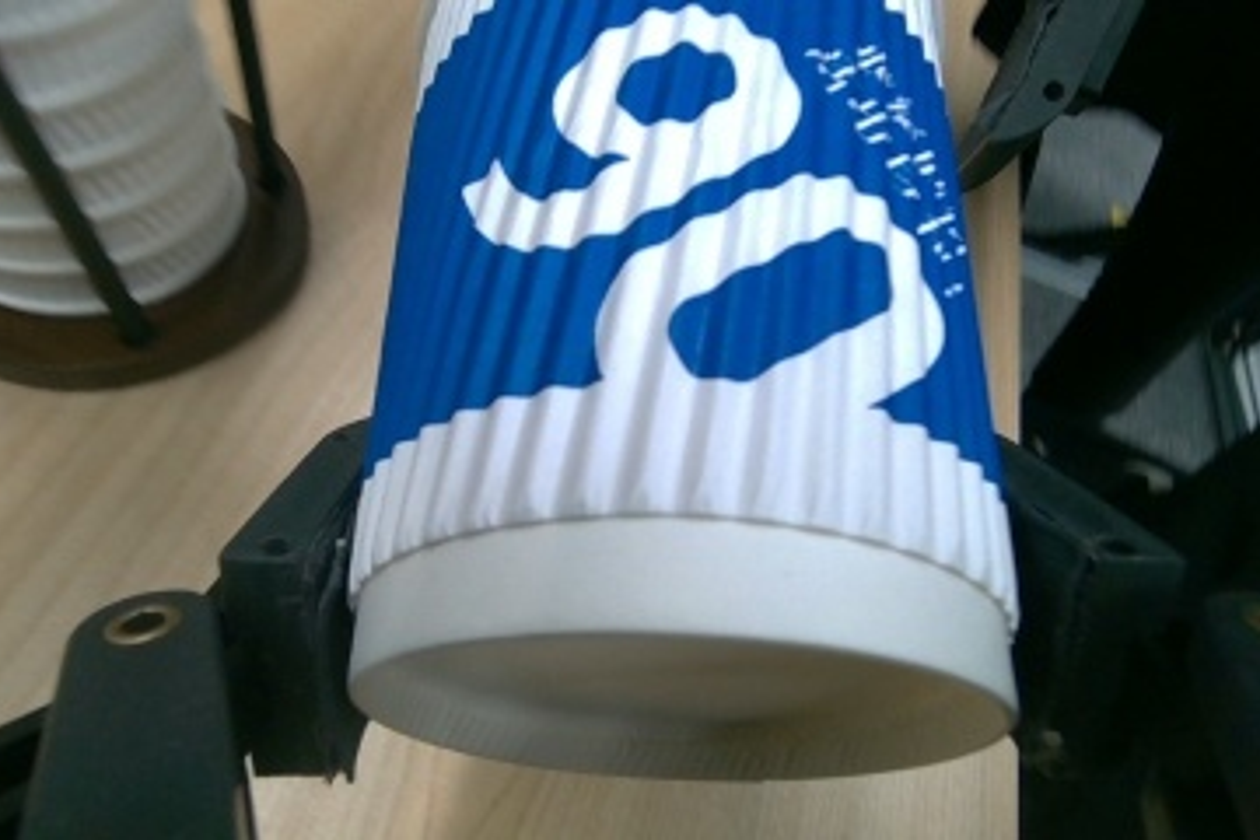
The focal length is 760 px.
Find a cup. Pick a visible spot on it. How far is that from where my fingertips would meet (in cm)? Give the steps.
Where the fingertips would meet: at (639, 470), depth ≈ 11.4 cm
Cup: at (684, 589), depth ≈ 5.2 cm
Ahead = object depth − fingertip depth = 5.2 − 11.4 = -6.2 cm
Right of the fingertips ≈ -0.2 cm
Down from the fingertips ≈ 0.4 cm
Straight-line distance = √(ahead² + right² + down²) = √((-6.2)² + (-0.2)² + 0.4²) = 6.2 cm
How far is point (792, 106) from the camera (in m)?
0.067
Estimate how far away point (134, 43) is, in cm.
15.5
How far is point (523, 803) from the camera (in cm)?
16.5
